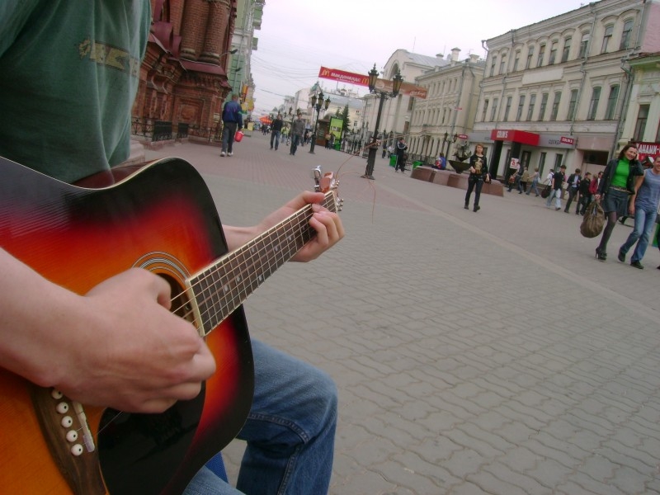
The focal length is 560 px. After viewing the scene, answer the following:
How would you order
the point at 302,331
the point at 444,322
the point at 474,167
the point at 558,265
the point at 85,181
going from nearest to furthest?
1. the point at 85,181
2. the point at 302,331
3. the point at 444,322
4. the point at 558,265
5. the point at 474,167

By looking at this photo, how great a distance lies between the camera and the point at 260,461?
5.24ft

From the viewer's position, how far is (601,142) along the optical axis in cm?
3812

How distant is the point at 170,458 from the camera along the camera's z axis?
1.16m

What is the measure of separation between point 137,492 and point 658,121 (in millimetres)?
38532

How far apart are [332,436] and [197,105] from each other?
21956mm

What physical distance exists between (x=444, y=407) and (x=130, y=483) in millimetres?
2650

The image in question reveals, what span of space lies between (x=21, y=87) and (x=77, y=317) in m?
0.75

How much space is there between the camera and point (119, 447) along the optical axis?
104 centimetres

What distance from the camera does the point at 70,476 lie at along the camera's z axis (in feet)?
3.05

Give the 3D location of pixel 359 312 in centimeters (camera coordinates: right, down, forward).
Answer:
(26, 57, 497)

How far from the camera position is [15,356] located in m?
0.83

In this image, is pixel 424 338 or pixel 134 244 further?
pixel 424 338

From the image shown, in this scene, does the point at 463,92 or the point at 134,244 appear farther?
the point at 463,92

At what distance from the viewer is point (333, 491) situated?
2.43 meters

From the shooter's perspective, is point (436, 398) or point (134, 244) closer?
point (134, 244)

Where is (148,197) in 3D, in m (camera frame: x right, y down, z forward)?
(-0.39, -0.11, 1.22)

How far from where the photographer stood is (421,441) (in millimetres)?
2977

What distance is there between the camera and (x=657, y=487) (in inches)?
115

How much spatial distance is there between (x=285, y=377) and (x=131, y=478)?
0.61 m

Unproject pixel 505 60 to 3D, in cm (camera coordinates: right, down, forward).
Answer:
(1716, -1829, 5484)

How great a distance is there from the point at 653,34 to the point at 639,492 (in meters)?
42.7

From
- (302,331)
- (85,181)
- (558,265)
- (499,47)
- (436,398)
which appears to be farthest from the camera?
(499,47)
